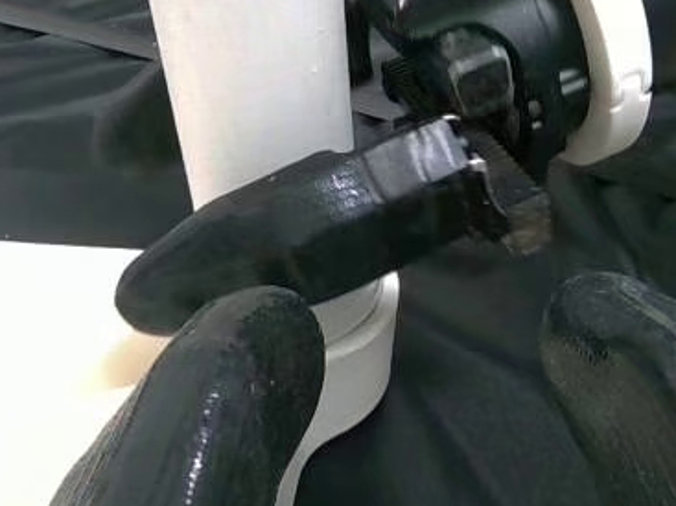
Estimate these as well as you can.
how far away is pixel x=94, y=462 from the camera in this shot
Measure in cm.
7
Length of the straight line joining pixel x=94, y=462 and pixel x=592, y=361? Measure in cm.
5
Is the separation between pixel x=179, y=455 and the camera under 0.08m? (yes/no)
yes
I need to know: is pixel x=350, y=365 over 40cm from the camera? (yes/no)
no
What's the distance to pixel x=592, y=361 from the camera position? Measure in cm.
8
